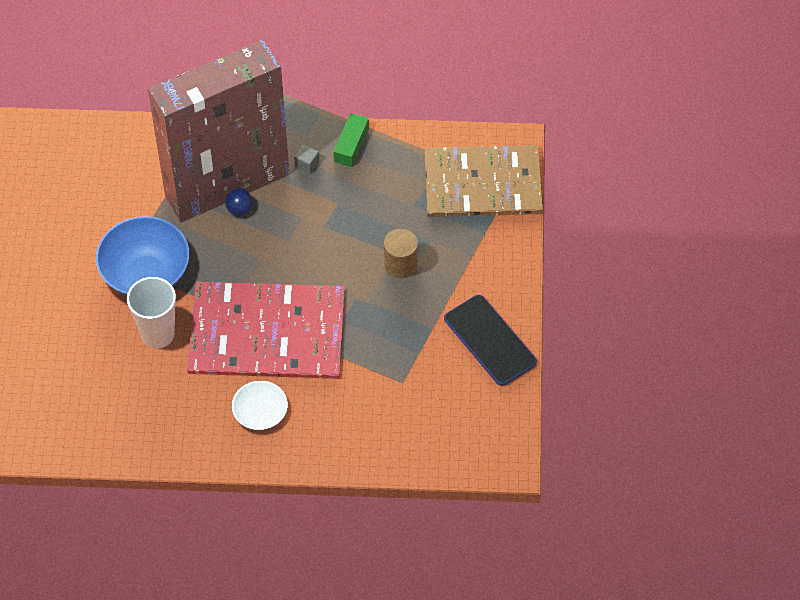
[INFO] depth to the book at (483, 181): 3.69 m
[INFO] spatial distance the cube at (306, 159) to the phone at (490, 340): 0.42 m
[INFO] line length the book at (483, 181) to the bowl at (259, 405): 0.52 m
[INFO] front-most of the spot at (790, 143), the phone at (490, 340): The phone at (490, 340)
[INFO] the cube at (306, 159) depth: 3.69 m
[INFO] the spot at (790, 143) to the spot at (614, 302) dist: 0.53 m
[INFO] straight-line distance the spot at (129, 106) to the spot at (265, 172): 1.27 m
[INFO] far object the spot at (145, 75) vs the spot at (295, 304): The spot at (145, 75)
